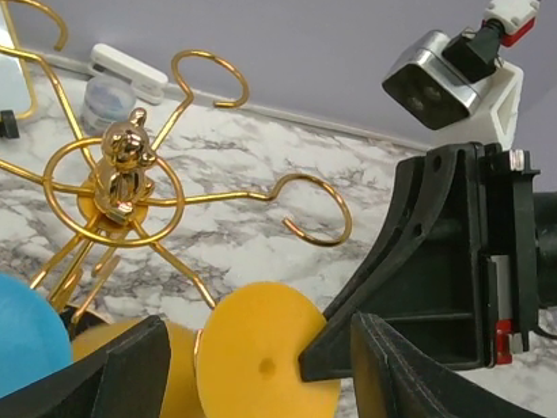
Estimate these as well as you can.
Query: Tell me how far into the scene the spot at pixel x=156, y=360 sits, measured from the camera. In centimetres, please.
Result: It's 13.1 cm away.
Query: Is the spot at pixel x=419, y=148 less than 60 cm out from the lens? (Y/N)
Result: N
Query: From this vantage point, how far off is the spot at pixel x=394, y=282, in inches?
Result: 9.3 in.
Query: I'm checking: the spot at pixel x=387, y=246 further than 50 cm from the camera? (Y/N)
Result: N
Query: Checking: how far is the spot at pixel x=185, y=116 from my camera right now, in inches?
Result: Its depth is about 30.3 in.
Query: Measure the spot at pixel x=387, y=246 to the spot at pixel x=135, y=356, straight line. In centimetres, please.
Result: It comes to 16.5 cm.
